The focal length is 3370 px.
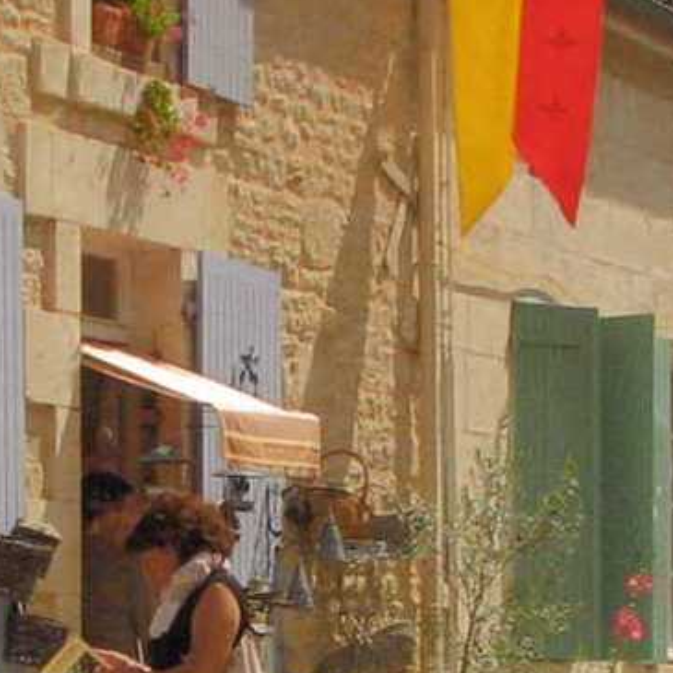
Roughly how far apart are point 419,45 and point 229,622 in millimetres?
6403

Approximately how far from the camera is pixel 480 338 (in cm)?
1557

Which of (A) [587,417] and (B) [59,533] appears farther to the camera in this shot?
(A) [587,417]

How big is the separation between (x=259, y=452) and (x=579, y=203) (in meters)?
3.84

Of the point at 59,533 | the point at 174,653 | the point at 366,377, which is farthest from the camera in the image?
the point at 366,377

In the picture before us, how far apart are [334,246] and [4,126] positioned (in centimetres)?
253

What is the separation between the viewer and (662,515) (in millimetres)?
16828

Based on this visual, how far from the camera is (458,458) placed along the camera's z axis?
15278mm

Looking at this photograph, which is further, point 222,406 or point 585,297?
point 585,297

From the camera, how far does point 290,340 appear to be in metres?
14.1

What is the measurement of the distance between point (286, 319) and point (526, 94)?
176cm

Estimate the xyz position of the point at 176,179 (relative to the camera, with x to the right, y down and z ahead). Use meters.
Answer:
(-0.63, -0.62, 13.29)

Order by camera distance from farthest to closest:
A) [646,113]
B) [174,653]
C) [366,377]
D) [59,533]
1. [646,113]
2. [366,377]
3. [59,533]
4. [174,653]

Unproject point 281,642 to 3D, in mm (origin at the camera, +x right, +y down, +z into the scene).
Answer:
(-231, 1274, 14017)

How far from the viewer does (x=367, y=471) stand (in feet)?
47.8

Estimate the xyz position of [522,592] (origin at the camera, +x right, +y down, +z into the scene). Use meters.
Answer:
(0.85, 1.18, 15.43)

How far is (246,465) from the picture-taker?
41.8 feet

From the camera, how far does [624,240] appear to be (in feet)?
55.8

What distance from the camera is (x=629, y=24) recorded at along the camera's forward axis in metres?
16.8

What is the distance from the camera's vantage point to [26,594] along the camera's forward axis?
39.6ft

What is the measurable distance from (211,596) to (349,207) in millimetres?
5555

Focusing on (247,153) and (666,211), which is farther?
(666,211)

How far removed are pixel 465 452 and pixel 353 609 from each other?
124cm
